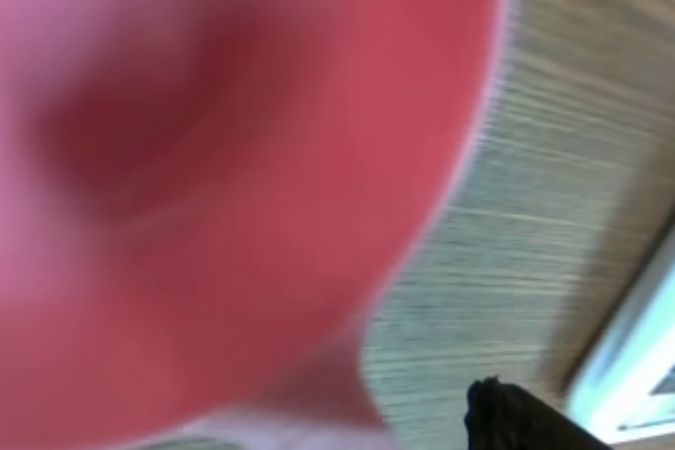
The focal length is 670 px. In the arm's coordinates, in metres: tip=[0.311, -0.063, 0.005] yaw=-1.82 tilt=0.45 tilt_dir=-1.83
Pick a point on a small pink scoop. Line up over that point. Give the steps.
Small pink scoop: at (40, 58)
Where the gripper would land: (191, 327)
Error right in the image ≈ -0.018 m
Error up in the image ≈ 0.048 m
Image right, in the arm's axes = (cos(yaw), sin(yaw)) = (cos(-1.82), sin(-1.82)) = (-0.247, -0.969)
Image up, in the arm's axes = (-sin(yaw), cos(yaw)) = (0.969, -0.247)
Move = error right · image right + error up · image up = -0.018 · (-0.247, -0.969) + 0.048 · (0.969, -0.247) = (0.051, 0.006) m
New position = tip + move = (0.311, -0.063) + (0.051, 0.006) = (0.362, -0.057) m
Distance to move = √(0.051² + 0.006²) = 0.051 m
Lined up before moving (within 0.02 m)? 0.051 ≥ 0.02, so no
